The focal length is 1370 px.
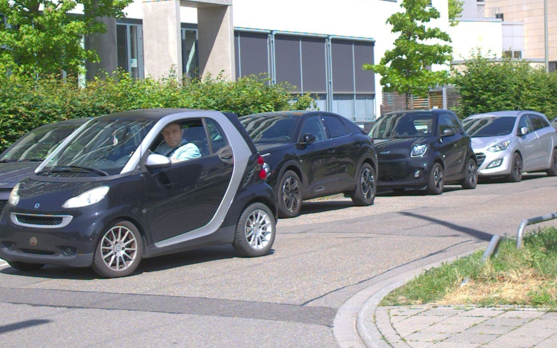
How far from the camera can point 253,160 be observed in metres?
14.0

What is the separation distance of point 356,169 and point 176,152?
8.17 meters

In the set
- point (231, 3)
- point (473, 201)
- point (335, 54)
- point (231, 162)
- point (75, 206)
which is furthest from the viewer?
point (335, 54)

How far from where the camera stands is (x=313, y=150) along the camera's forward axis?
64.5 feet

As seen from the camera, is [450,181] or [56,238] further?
[450,181]

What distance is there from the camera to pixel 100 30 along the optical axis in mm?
26022

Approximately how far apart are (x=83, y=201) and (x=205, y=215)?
1.32 m

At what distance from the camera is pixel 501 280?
34.3 ft

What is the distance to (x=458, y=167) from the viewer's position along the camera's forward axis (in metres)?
25.1

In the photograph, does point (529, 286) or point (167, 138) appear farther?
point (167, 138)

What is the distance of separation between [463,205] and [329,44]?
25508 millimetres

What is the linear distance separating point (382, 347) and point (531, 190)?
47.1 feet

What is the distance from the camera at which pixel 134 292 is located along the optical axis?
1071 centimetres

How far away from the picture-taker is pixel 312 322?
9215 millimetres

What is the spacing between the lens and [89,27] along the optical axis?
77.1 feet

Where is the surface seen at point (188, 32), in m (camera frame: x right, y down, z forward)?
(-2.26, -3.53, 34.32)

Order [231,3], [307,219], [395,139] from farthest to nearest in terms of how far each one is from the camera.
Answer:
1. [231,3]
2. [395,139]
3. [307,219]

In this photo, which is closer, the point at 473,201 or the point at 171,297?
the point at 171,297

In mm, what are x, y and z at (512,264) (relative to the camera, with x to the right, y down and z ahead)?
(1911, 732, 11298)

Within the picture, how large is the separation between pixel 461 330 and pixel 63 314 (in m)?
2.94

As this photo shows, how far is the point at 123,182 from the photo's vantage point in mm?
12639

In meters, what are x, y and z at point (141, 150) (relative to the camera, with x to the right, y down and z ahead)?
(-1.29, -0.21, 12.93)

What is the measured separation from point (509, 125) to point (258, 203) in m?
15.5
